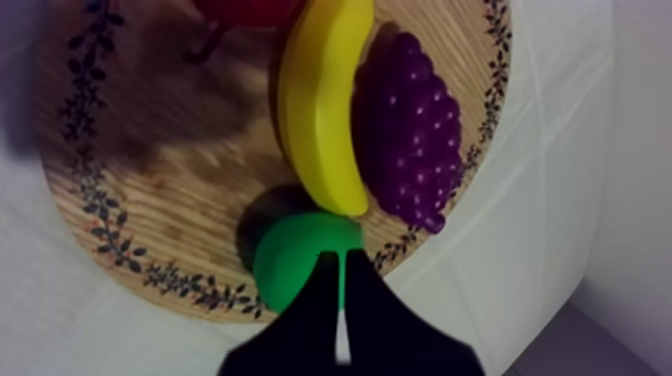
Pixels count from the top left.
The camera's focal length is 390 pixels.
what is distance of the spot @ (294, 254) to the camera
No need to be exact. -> 22 cm
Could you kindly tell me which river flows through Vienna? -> The Danube
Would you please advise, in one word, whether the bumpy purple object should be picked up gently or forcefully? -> Gently
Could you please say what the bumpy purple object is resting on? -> A round wooden board
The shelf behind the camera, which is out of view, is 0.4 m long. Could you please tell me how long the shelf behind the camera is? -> The shelf behind the camera is 0.4 m long.
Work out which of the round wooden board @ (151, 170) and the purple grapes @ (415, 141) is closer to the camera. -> the round wooden board
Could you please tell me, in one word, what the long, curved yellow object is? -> Banana
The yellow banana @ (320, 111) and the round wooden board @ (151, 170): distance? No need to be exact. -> 10 cm
